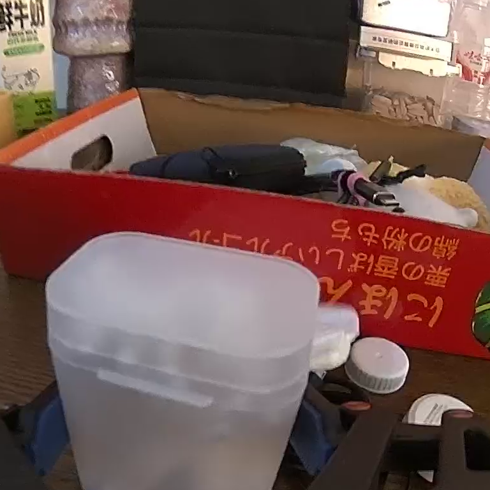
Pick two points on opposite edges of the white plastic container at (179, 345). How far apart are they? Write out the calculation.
Physical size ≈ 5.6 cm
Edges: (52, 360), (301, 398)
Apparent size = √((301 − 52)² + (398 − 360)²) = 252 px
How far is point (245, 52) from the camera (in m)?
0.506
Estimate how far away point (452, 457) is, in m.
0.067
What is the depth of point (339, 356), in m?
0.168
